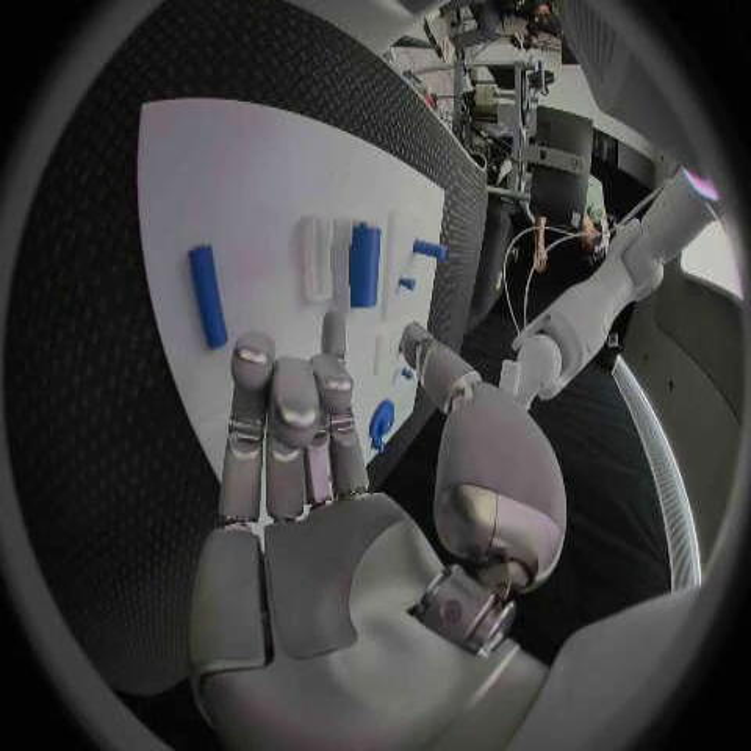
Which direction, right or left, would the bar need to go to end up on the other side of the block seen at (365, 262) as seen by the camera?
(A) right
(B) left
(A)
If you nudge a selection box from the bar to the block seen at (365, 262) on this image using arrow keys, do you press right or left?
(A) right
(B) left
(A)
